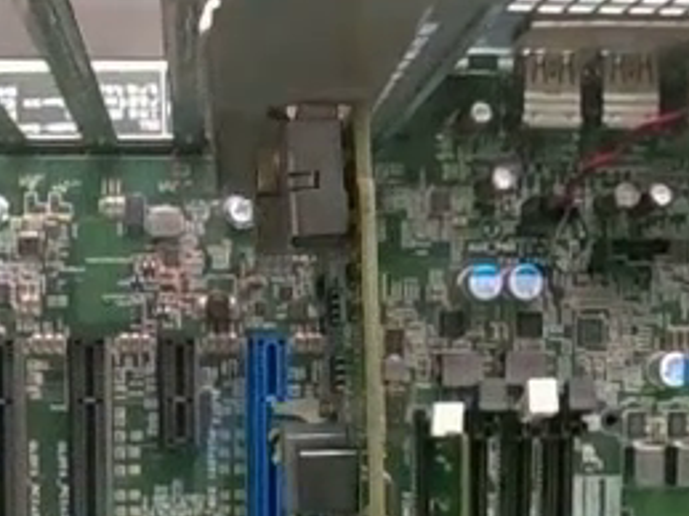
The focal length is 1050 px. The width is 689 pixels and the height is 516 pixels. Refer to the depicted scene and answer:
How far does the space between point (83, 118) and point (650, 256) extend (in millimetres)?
130

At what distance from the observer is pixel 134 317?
0.794ft

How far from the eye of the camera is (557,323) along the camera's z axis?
25.6 cm

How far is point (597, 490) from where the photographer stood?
0.252m

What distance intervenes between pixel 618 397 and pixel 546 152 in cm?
6.1

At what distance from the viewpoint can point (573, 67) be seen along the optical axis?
244mm

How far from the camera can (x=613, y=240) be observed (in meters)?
0.247

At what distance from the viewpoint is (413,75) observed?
191 millimetres

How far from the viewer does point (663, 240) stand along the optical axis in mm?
248

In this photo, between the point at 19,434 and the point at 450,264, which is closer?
the point at 19,434

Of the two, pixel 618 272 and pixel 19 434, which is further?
pixel 618 272

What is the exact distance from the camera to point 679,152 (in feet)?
0.855

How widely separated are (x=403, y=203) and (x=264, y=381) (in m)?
0.054

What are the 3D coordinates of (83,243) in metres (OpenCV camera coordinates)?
(-0.061, -0.003, 0.242)

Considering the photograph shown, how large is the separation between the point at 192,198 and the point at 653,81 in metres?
0.106

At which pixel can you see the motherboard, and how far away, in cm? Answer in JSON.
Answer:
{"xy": [113, 299], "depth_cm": 24.2}

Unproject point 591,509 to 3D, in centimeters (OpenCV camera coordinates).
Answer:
(5.9, 6.0, 25.2)
